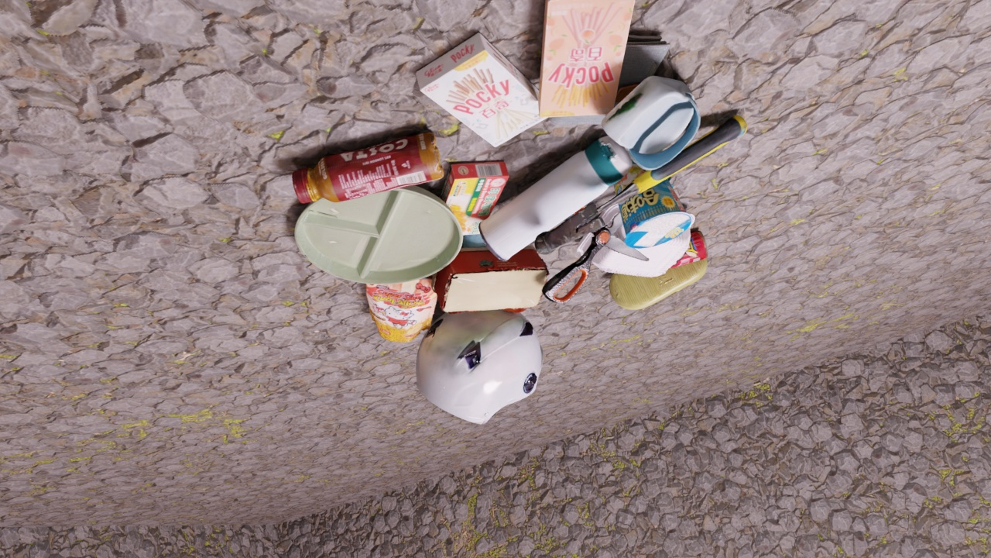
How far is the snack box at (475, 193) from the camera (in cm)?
99.4
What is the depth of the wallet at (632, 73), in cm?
81.5
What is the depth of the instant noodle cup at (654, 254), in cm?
118.1
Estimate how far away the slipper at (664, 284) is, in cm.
136.7
